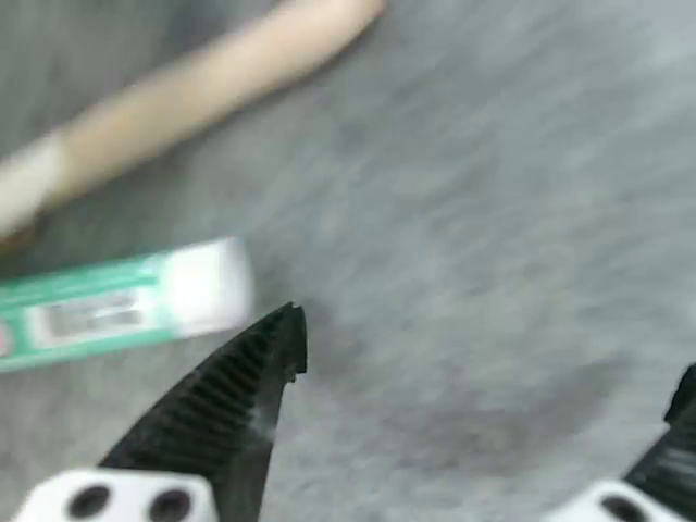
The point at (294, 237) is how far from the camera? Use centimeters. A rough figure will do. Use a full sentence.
The point at (294, 237) lies at roughly 12 centimetres from the camera.

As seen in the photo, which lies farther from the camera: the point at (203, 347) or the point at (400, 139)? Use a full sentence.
Of the point at (203, 347) and the point at (400, 139), the one farther from the camera is the point at (203, 347).

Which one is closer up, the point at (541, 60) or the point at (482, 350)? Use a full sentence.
Between the point at (541, 60) and the point at (482, 350), the one that comes first in depth is the point at (541, 60).

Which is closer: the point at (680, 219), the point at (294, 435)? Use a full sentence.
Of the point at (680, 219) and the point at (294, 435), the lower depth value goes to the point at (680, 219).

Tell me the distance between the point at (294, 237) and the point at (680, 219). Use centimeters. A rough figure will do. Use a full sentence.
The direct distance between the point at (294, 237) and the point at (680, 219) works out to 9 centimetres.

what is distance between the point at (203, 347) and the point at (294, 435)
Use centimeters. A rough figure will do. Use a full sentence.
The straight-line distance between the point at (203, 347) and the point at (294, 435) is 4 centimetres.

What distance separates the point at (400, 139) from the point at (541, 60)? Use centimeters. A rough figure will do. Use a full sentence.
The point at (400, 139) and the point at (541, 60) sit about 3 centimetres from each other.

